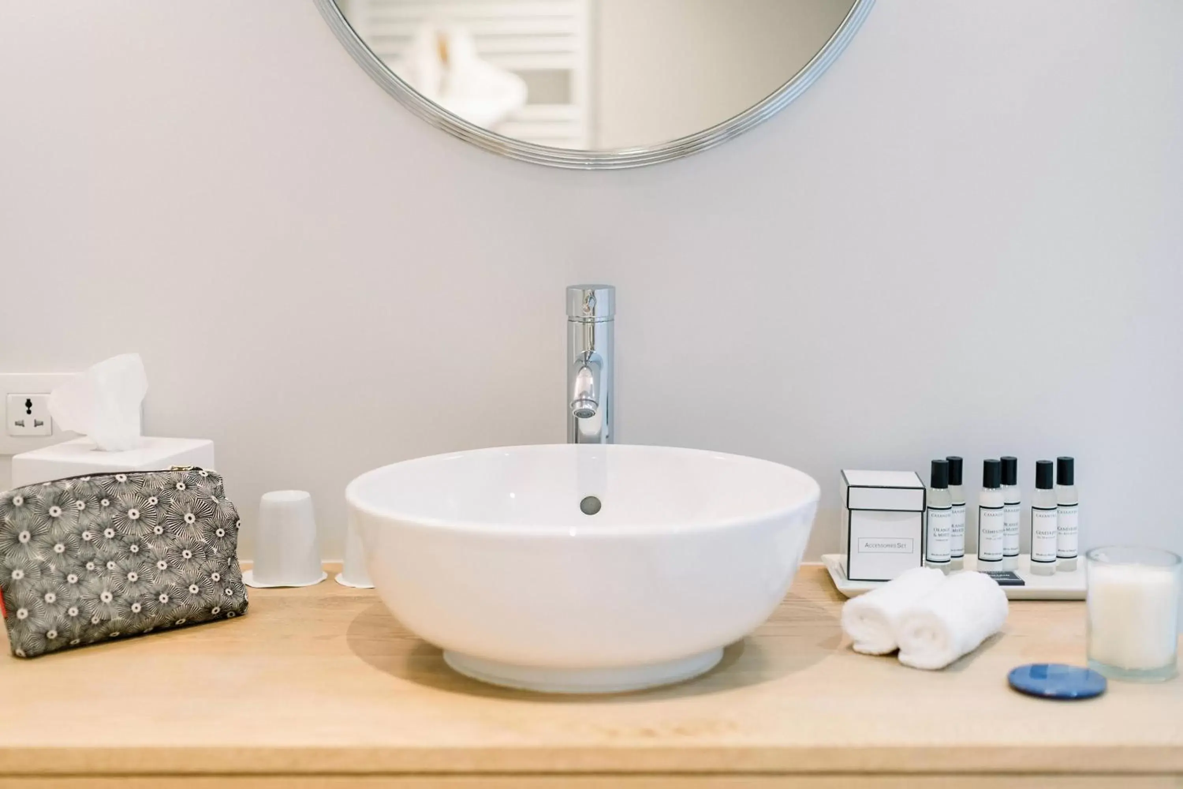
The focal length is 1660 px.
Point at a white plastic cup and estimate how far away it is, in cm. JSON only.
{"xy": [285, 542], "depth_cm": 153.7}
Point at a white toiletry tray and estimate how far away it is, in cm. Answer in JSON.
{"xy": [1025, 591], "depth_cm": 149.2}
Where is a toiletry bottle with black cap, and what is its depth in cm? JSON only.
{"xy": [1043, 520], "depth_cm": 152.3}
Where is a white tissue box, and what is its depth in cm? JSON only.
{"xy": [107, 461], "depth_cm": 147.4}
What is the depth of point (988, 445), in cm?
162.1
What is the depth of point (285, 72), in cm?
159.7
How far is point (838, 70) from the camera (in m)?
1.586
